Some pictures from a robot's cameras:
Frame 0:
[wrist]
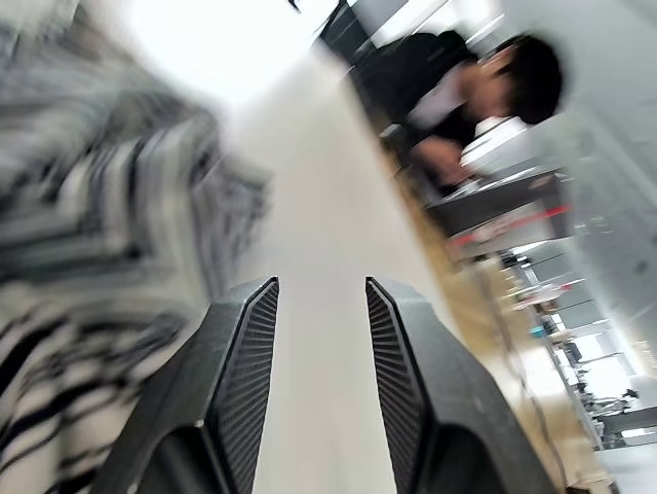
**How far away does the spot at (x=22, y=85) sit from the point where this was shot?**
0.110 metres.

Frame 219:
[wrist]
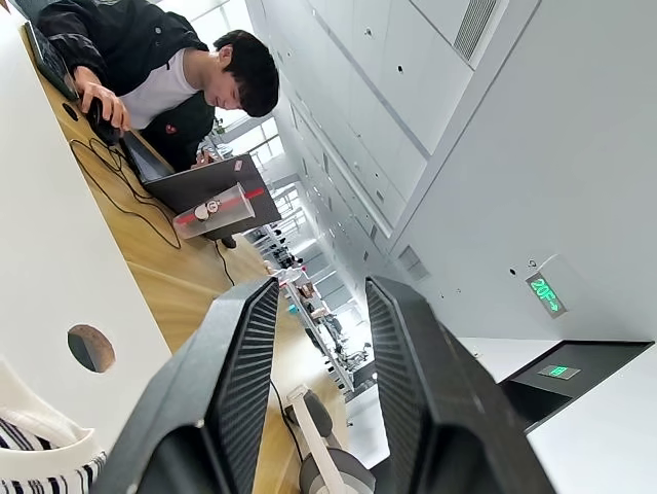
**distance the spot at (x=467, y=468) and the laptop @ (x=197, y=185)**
0.738 metres.

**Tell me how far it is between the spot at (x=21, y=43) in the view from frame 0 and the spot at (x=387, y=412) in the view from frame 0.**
0.184 metres.

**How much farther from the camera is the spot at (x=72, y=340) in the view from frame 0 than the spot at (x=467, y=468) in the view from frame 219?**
0.041 metres.

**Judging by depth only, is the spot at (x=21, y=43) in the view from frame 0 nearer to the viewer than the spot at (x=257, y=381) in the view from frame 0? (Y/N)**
N.

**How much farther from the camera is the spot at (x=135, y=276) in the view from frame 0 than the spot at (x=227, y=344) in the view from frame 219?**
0.051 metres.

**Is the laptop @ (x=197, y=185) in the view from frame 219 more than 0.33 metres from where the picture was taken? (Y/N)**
Y.

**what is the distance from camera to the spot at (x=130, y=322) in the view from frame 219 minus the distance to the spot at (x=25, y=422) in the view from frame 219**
0.159 metres.

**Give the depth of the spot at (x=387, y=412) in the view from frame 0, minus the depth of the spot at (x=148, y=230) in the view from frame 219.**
-0.474 metres.

